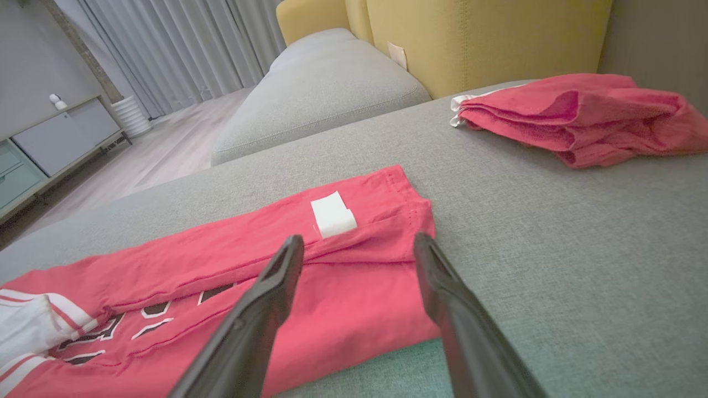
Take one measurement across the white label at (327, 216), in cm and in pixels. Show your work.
True size ≈ 2.5 cm
Edges: (316, 222), (348, 208)
Size in pixels = √((348 − 316)² + (222 − 208)²) = 35 px
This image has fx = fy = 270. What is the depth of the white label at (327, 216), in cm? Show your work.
Depth = focal length × true size / size in pixels = 270 × 2.5 / 35 = 19.3 cm
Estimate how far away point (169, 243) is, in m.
0.238
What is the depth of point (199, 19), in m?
2.958
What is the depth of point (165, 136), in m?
2.525
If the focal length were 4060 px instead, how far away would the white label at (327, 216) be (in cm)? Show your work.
Depth = focal length × true size / size in pixels = 4060 × 2.5 / 35 = 290.0 cm
